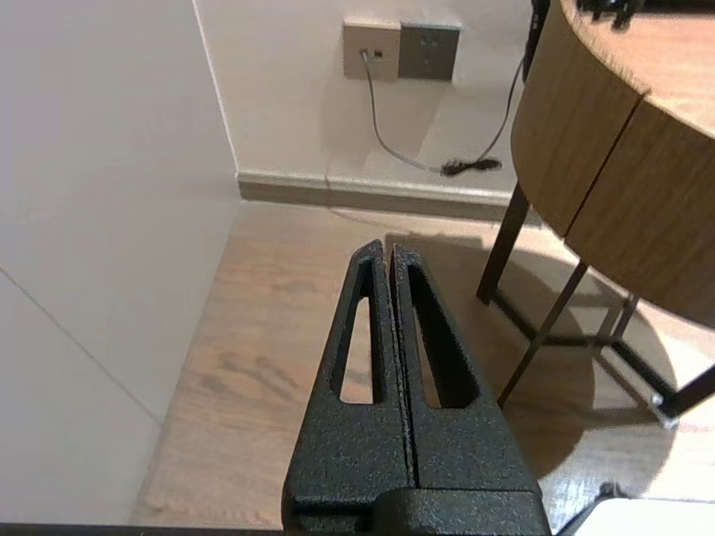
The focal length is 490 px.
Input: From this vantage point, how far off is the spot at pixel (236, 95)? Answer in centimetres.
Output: From the viewpoint of this photo, the spot at pixel (236, 95) is 84.5 cm away.
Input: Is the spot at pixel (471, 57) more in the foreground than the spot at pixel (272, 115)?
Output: yes
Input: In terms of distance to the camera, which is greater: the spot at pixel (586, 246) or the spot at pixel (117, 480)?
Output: Comparing how far the spot at pixel (586, 246) and the spot at pixel (117, 480) are from the camera, the farther is the spot at pixel (117, 480).
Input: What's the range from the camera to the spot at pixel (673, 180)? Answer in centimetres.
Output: The camera depth at the spot at pixel (673, 180) is 32.8 cm.
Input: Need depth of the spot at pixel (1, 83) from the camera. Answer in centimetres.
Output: From the lens, the spot at pixel (1, 83) is about 39.8 cm away.
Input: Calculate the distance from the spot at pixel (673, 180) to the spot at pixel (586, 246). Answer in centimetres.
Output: Measured point to point, the spot at pixel (673, 180) and the spot at pixel (586, 246) are 9.9 cm apart.
